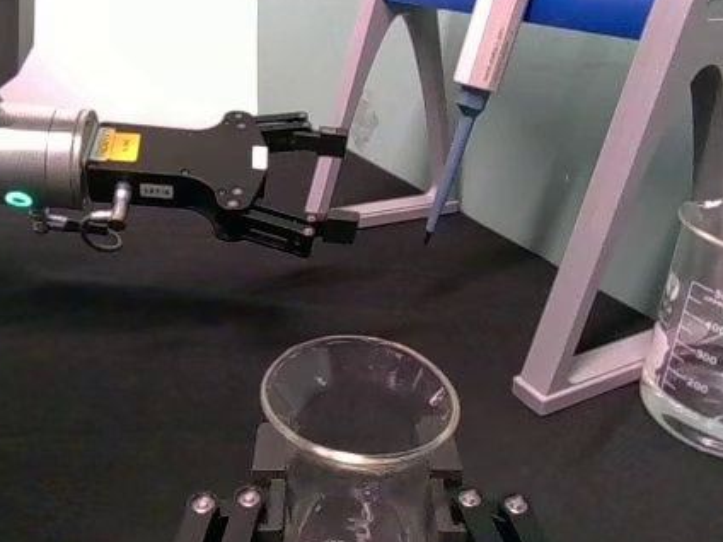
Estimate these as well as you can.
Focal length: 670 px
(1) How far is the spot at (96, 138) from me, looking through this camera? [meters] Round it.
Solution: 0.36 meters
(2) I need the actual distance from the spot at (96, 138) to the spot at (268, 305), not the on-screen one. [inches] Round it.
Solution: 7 inches
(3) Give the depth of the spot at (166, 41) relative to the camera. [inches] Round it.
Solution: 39 inches
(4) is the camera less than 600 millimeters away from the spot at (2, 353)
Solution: yes
